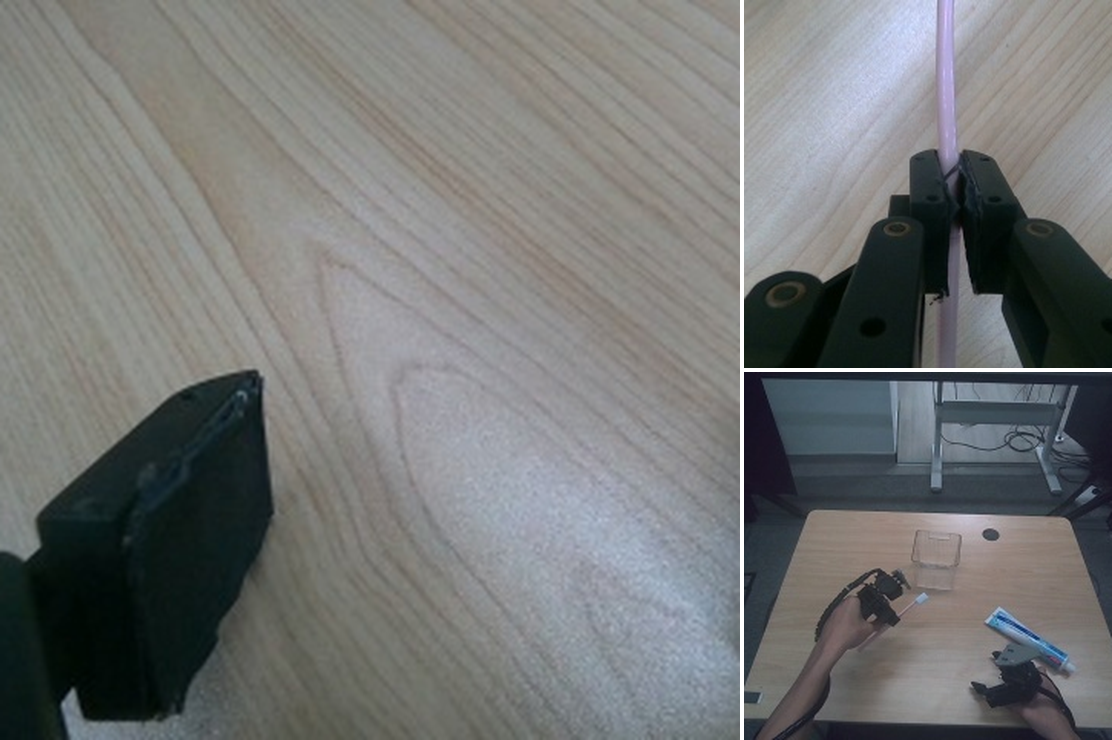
Query: What distance is the point at column 729, row 300 from the camera at (meters)? Digits only.
Result: 0.111
Query: Tell me the distance from the camera to the point at column 199, row 426. In meters, please. Digits only.
Result: 0.079
Query: What's the depth to the point at column 402, row 298 (meters)? Digits only.
Result: 0.122
Query: What's the distance to the point at column 432, row 695 from the camera position (meters)? Digits only.
Result: 0.090
Query: Along the viewing direction, how far away is the point at column 63, row 371 (meters)? Digits only.
Result: 0.125
Query: please estimate depth for the point at column 432, row 634
In meters, please. Digits only.
Result: 0.094
Query: camera to the point at column 608, row 149 distance pls
In meters, please. Digits only.
Result: 0.132
Query: If you stretched a string from the point at column 432, row 695 straight to the point at column 63, row 371, how long would it be (meters)? Digits only.
Result: 0.083
